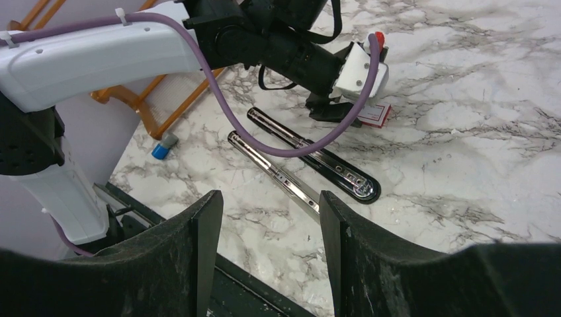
In the comparison between the surface at (349, 285) and the surface at (94, 196), the closer to the camera is the surface at (349, 285).
Taking depth into account, the surface at (126, 97) and the surface at (520, 158) are 77.9 cm apart.
The actual distance between the surface at (374, 179) and the surface at (410, 75) is close to 18.2 cm.
Of the two, the surface at (89, 189) and the surface at (126, 97), the one nearest the camera is the surface at (89, 189).
The surface at (374, 179) sits 41.9 cm from the camera.
The surface at (410, 75) lies at roughly 45.7 cm from the camera.
The scene depth at the surface at (520, 158) is 35.1 cm.
Straight-line distance, the surface at (89, 189) to the surface at (94, 196): 2.2 cm.
